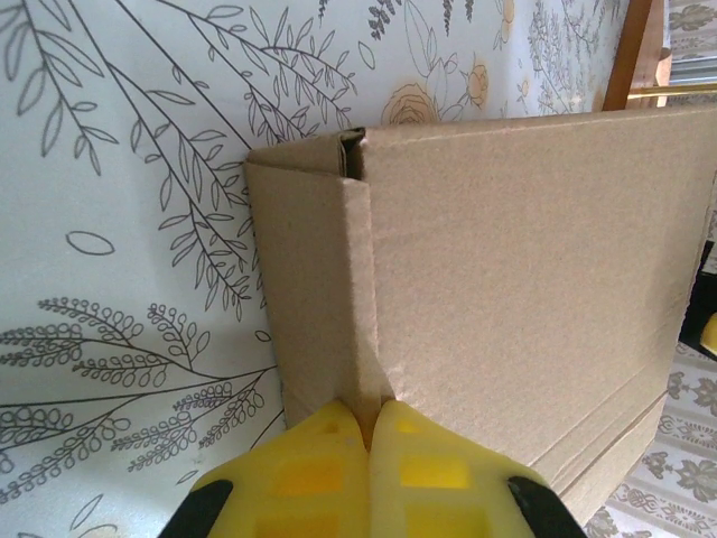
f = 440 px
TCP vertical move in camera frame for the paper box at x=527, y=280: Up.
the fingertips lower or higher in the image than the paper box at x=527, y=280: Lower.
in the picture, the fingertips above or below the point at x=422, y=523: Above.
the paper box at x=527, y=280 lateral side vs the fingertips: Right.
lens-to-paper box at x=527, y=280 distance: 115 mm.
